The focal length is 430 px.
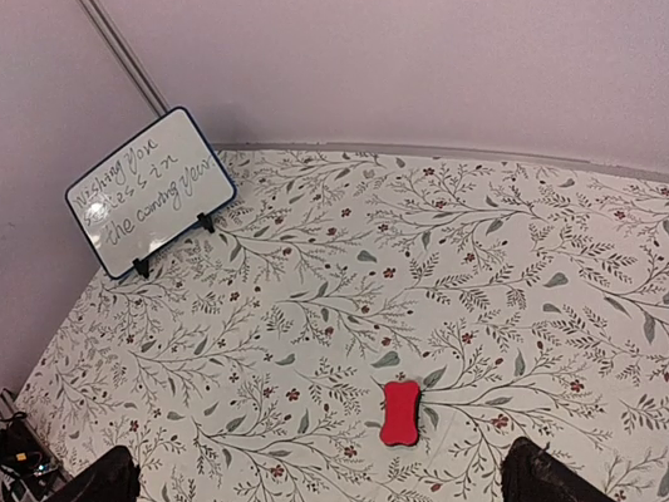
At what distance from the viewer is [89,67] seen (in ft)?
2.494

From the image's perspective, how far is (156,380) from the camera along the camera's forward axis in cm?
57.6

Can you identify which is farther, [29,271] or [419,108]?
[29,271]

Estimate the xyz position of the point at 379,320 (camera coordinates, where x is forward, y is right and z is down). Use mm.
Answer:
(523, 56, 86)

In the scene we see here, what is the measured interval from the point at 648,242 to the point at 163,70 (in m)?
0.942

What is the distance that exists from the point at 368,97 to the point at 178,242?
0.429 m

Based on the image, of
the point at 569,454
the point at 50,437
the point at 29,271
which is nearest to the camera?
the point at 569,454

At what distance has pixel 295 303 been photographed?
1.917 feet

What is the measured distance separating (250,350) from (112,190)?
0.424 metres

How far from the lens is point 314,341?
21.07 inches

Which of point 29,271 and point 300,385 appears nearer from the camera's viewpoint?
point 300,385

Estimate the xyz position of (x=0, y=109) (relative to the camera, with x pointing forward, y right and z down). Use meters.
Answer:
(0.613, -0.634, -0.273)

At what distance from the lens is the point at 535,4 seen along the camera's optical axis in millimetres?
430

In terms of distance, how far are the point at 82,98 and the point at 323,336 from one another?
28.23 inches

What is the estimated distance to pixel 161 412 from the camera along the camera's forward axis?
1.768 feet

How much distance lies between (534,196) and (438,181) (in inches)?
5.84

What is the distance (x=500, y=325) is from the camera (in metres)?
0.462

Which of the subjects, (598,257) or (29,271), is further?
(29,271)

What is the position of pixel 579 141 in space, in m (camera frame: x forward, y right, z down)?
(0.552, 0.365, -0.162)

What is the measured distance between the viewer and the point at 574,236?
19.44 inches

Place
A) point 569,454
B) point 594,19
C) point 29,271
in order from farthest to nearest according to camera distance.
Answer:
point 29,271, point 594,19, point 569,454

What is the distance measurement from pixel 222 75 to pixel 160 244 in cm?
34.8

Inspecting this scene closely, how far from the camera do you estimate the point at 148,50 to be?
791 millimetres
